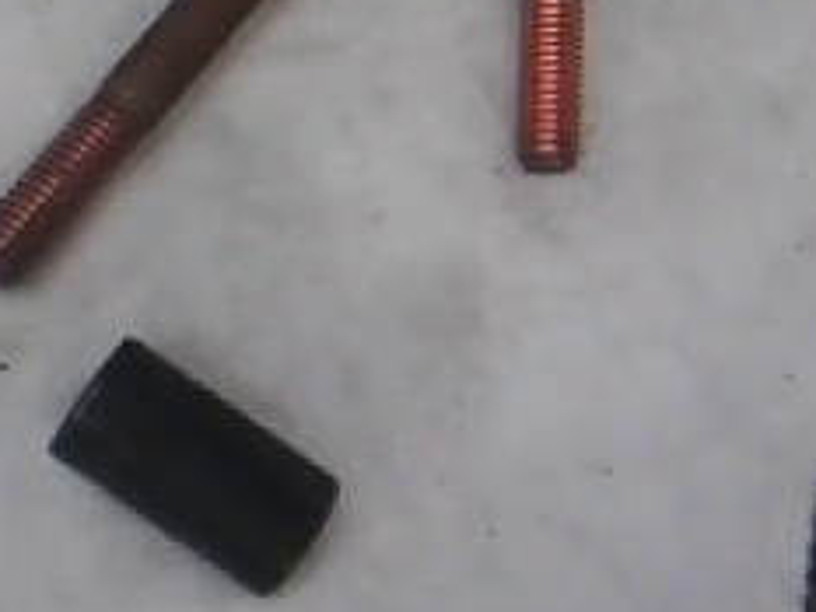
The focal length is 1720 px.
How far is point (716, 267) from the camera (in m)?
0.258
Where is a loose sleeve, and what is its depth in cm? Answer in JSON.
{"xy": [197, 463], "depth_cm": 21.0}
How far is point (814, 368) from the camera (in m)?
0.258
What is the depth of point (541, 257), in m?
0.249
